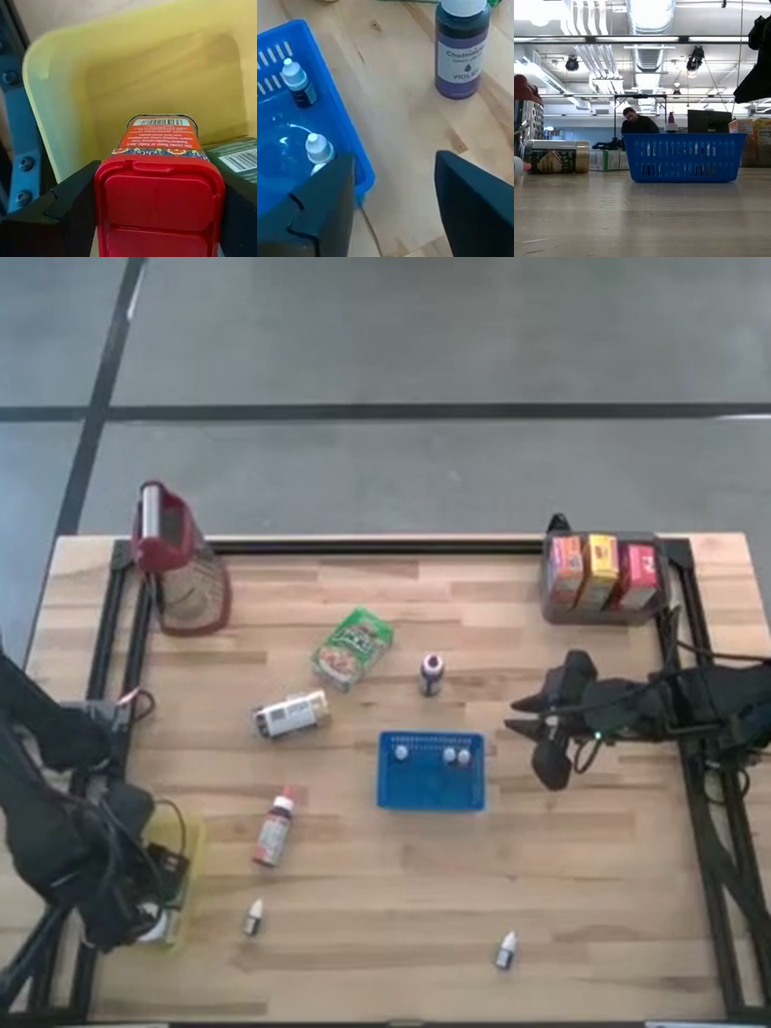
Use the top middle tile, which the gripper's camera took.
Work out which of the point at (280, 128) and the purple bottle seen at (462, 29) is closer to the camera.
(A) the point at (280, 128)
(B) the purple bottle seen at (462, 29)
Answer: B
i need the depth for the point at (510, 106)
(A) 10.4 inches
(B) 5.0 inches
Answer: A
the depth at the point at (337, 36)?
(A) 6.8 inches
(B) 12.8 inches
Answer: B
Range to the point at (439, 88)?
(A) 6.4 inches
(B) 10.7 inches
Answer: B
